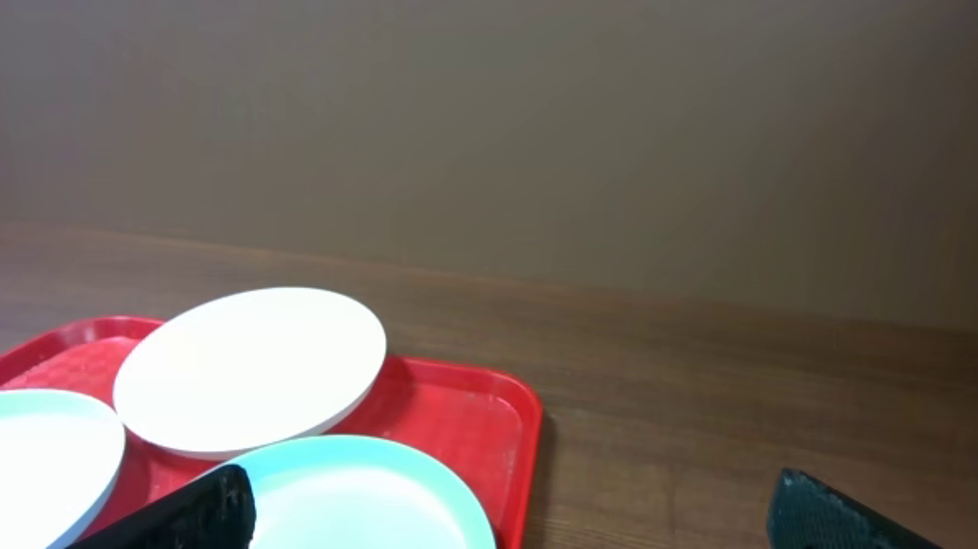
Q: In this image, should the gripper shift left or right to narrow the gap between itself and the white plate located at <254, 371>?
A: left
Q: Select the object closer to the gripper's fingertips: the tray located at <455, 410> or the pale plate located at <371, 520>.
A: pale plate
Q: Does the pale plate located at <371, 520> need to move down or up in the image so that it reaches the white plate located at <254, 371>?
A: up
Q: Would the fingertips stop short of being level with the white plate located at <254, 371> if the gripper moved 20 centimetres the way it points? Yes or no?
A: yes
